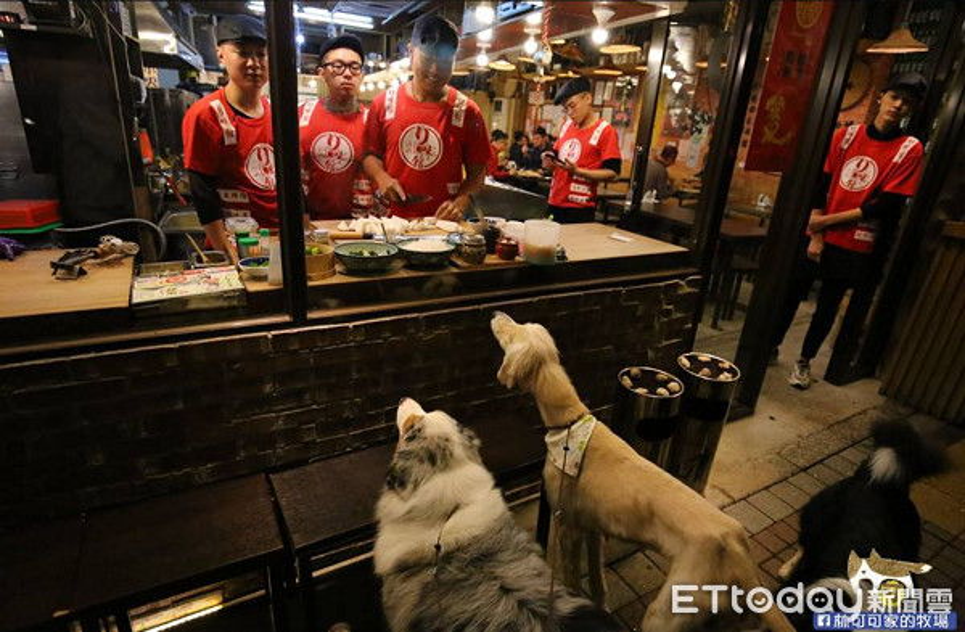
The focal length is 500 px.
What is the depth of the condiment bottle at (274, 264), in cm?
217.0
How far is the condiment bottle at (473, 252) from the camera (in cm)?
263.1
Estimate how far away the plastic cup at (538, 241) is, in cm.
268.6
